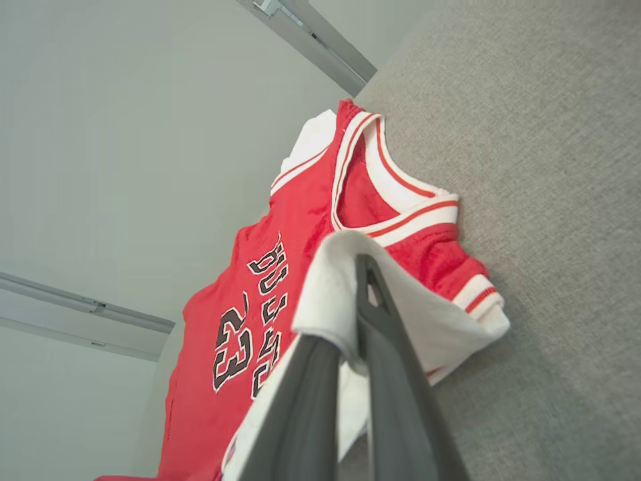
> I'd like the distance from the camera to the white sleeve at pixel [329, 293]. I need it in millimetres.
82
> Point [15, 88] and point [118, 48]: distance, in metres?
0.232
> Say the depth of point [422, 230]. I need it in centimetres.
17.7
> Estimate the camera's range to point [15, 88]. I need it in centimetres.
64.9
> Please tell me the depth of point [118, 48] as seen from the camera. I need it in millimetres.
618
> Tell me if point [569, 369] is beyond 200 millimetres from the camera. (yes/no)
no
